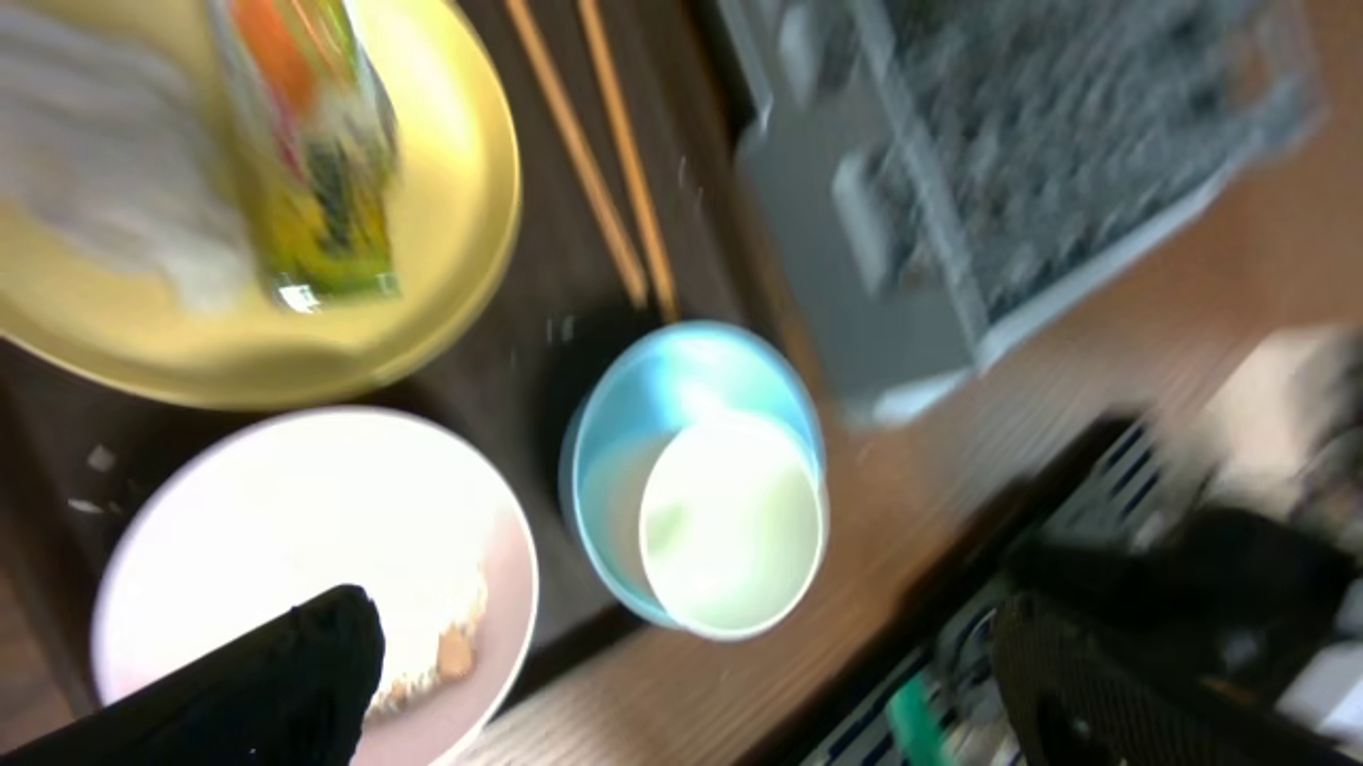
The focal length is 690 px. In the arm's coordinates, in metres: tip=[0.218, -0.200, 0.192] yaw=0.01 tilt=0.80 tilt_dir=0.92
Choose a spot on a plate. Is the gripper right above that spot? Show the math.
Plate: at (263, 358)
Where the gripper would land: (409, 537)
Offset right in the image ≈ -0.051 m
Offset up in the image ≈ 0.062 m
Image right, in the arm's axes = (cos(yaw), sin(yaw)) = (cos(0.01), sin(0.01)) = (1.000, 0.010)
Image up, in the arm's axes = (-sin(yaw), cos(yaw)) = (-0.010, 1.000)
Move = offset right × image right + offset up × image up = -0.051 × (1.000, 0.010) + 0.062 × (-0.010, 1.000) = (-0.052, 0.061) m
Target = tip + move = (0.218, -0.200) + (-0.052, 0.061) = (0.166, -0.139) m
Distance to move = √((-0.052)² + 0.061²) = 0.080 m
Lined up (within 0.02 m)? 0.080 ≥ 0.02, so no
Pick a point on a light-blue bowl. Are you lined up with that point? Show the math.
Light-blue bowl: at (703, 371)
Where the gripper would land: (409, 537)
Offset right in the image ≈ 0.118 m
Offset up in the image ≈ 0.070 m
Image right, in the arm's axes = (cos(yaw), sin(yaw)) = (cos(0.01), sin(0.01)) = (1.000, 0.010)
Image up, in the arm's axes = (-sin(yaw), cos(yaw)) = (-0.010, 1.000)
Move = offset right × image right + offset up × image up = 0.118 × (1.000, 0.010) + 0.070 × (-0.010, 1.000) = (0.117, 0.071) m
Target = tip + move = (0.218, -0.200) + (0.117, 0.071) = (0.335, -0.129) m
Distance to move = √(0.117² + 0.071²) = 0.137 m
Lined up (within 0.02 m)? 0.137 ≥ 0.02, so no
